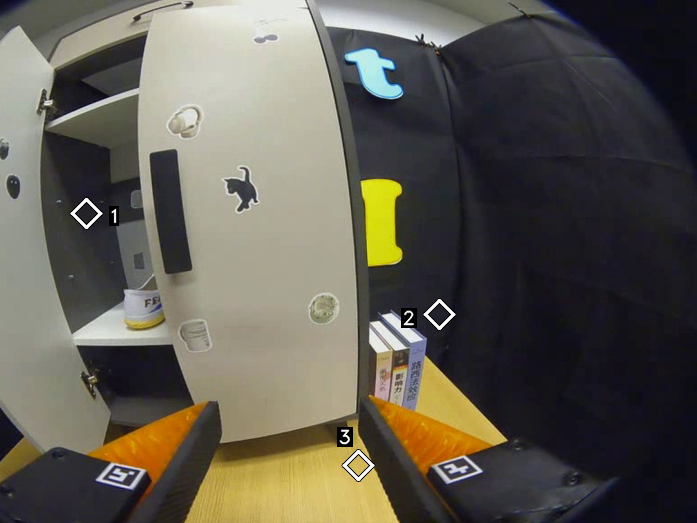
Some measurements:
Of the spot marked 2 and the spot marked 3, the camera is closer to the spot marked 3.
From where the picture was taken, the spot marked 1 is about 0.400 meters away.
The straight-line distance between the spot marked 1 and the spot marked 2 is 1.197 meters.
